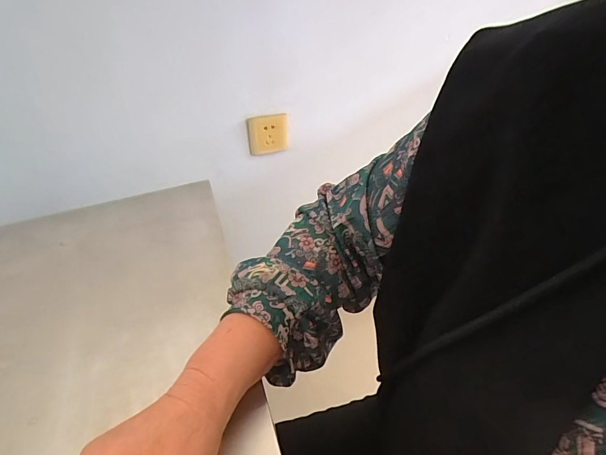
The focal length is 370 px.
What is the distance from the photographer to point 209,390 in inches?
9.80

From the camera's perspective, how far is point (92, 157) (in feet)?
2.462

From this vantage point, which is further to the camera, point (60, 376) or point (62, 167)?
point (62, 167)

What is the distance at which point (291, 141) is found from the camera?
2.792 ft

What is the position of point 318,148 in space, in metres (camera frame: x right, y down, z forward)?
(0.038, -0.189, 0.890)

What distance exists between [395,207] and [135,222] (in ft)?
1.108

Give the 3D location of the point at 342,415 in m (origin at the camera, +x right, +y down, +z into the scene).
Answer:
(0.049, 0.235, 0.463)

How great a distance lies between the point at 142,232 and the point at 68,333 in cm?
14.1

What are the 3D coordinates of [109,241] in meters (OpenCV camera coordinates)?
(-0.232, 0.017, 0.445)

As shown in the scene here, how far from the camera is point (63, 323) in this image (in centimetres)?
36.3

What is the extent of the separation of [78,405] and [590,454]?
339 mm

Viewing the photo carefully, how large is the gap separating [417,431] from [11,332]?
44.9 centimetres

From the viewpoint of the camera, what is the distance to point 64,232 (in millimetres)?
459

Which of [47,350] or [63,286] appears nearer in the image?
[47,350]

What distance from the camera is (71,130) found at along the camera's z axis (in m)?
0.689

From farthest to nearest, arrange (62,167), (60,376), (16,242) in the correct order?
(62,167)
(16,242)
(60,376)

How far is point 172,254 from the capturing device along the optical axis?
1.414 feet

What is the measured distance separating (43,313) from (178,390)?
0.715ft

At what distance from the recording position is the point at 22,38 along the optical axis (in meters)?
0.522

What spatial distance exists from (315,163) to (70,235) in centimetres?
58.5

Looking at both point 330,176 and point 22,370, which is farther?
point 330,176

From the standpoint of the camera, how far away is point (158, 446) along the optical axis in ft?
0.712

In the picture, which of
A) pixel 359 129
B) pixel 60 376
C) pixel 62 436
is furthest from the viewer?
pixel 359 129
